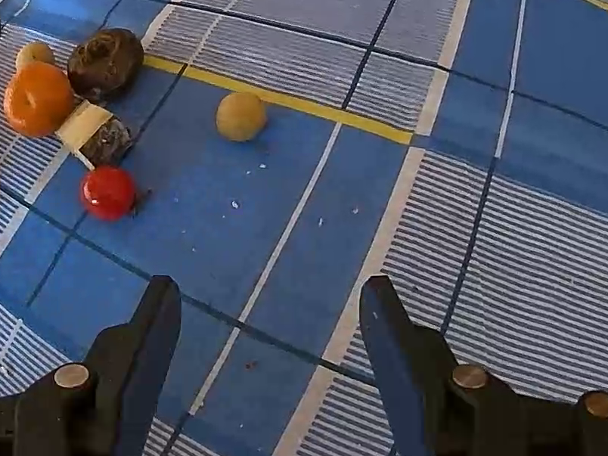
If y coordinates were measured upward from the bottom edge of the photo, which of the red tomato near (109,192) or the small tan fruit near (239,113) would have the smaller y? Format: JSON
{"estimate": "the red tomato"}
In a y-up frame laid over the photo, is the y component of the offset vector from the small tan fruit near (239,113) toward the red tomato near (109,192) negative or positive? Format: JSON
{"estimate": "negative"}
If the arms must not cross, with one working from the image's left and the other from its right, which object goes to the left arm, the small tan fruit near (239,113) or the red tomato near (109,192)? Format: JSON
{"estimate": "the red tomato"}
